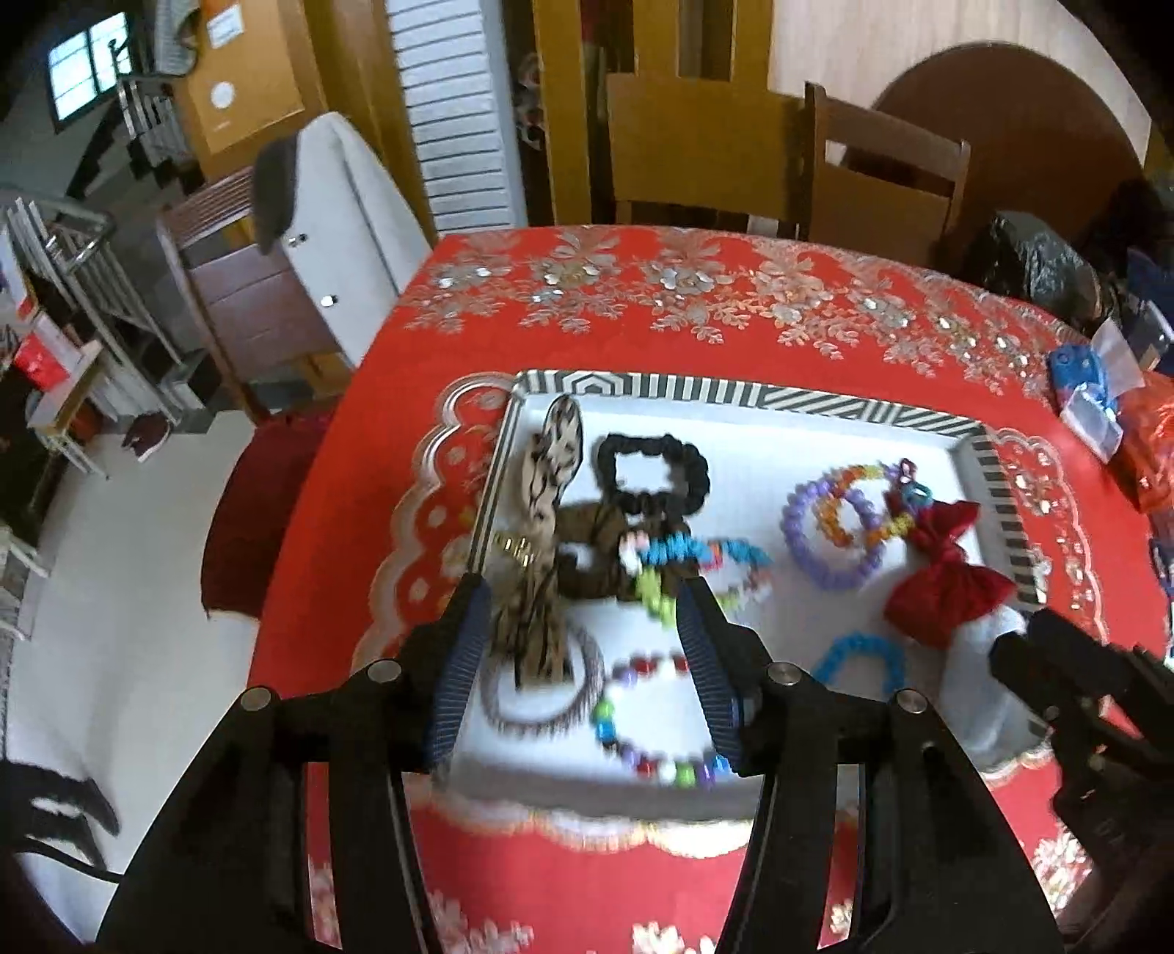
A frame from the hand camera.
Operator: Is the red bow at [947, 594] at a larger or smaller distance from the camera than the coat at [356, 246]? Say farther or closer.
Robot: closer
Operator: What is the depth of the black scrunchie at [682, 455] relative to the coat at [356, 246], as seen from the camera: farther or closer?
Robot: closer
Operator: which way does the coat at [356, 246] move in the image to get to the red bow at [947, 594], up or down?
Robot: down
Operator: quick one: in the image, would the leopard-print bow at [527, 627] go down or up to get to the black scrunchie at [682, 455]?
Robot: up
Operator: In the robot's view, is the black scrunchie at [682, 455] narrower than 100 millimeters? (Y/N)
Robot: Y
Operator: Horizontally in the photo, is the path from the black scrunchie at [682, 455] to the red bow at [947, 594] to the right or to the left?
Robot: right
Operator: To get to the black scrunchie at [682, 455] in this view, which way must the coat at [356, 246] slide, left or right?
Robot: right
